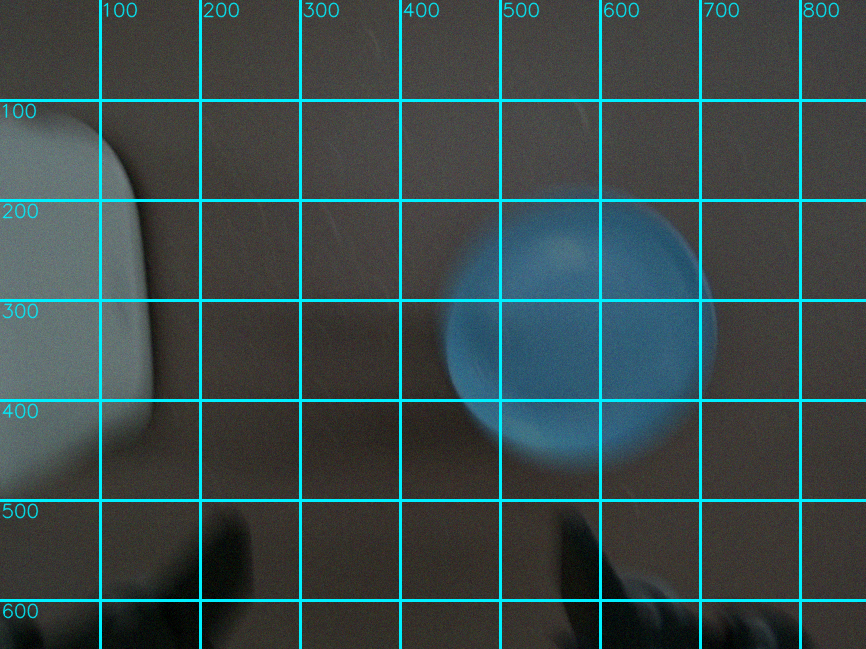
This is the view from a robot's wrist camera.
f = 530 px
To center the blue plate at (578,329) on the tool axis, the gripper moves twelve centimetres to the right and four centimetres up.
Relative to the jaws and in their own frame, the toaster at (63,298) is twenty-one centimetres to the left, seven centimetres up and fifteen centimetres forward.
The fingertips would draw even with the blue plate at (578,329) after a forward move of twenty-four centimetres.
